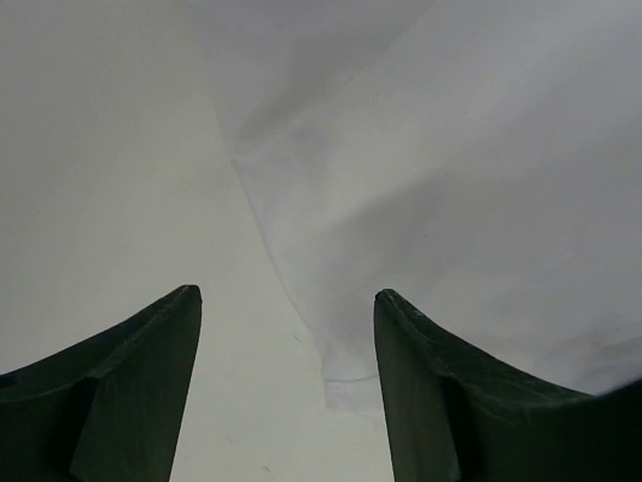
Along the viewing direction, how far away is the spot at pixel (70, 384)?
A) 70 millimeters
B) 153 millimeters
A
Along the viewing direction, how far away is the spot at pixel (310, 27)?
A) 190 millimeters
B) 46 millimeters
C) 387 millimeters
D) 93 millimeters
A
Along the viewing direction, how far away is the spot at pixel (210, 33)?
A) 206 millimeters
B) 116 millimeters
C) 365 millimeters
A
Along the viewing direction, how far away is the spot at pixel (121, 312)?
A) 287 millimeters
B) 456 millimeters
A
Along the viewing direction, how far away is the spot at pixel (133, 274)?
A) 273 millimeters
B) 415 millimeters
A
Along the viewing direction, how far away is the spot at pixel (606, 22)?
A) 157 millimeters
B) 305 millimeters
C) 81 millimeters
A
